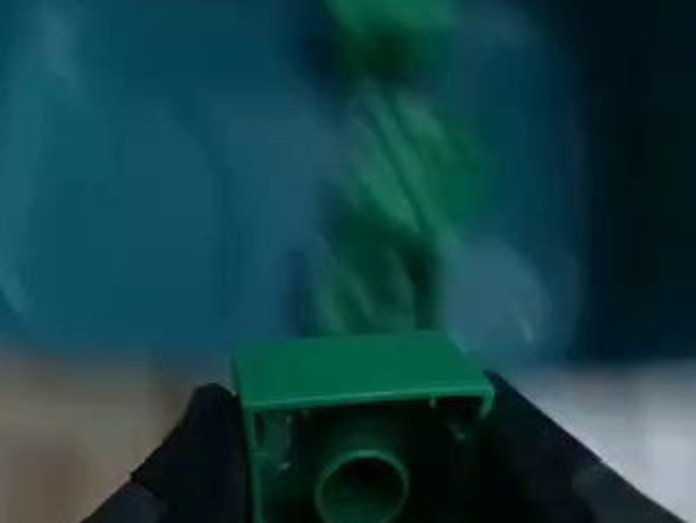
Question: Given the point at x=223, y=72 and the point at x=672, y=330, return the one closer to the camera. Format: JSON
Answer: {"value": "point at x=672, y=330"}

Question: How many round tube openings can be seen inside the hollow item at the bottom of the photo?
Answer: There is one round tube opening.

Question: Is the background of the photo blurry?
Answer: Yes, it is blurry.

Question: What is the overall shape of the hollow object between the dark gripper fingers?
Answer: Boxy and rectangular

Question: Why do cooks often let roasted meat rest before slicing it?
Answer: Resting helps the meat keep more of its juices when it is cut.

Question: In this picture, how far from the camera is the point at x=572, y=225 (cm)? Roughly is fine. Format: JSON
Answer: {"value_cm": 22}

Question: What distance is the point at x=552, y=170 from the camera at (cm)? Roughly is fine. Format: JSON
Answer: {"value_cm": 22}

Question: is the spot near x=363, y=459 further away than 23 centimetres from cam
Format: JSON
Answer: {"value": false}

